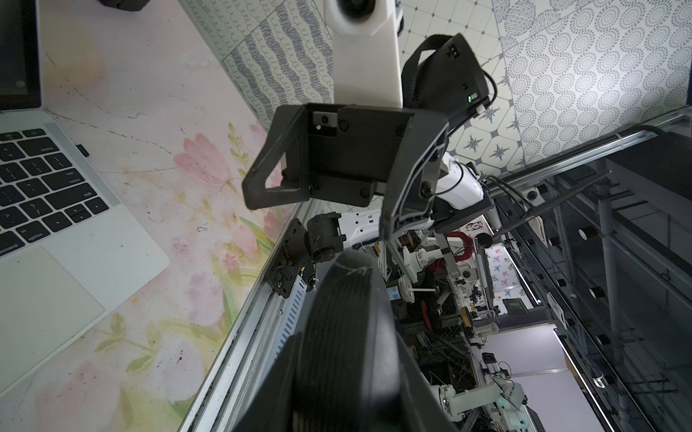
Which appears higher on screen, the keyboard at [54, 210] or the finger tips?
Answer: The keyboard at [54, 210].
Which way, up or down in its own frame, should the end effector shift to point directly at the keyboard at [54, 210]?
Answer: Down.
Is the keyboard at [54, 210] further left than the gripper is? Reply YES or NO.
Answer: YES.
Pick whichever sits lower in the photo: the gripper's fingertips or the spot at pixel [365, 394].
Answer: The spot at pixel [365, 394].
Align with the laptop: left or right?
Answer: left
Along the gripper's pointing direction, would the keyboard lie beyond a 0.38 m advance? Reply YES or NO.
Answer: NO.
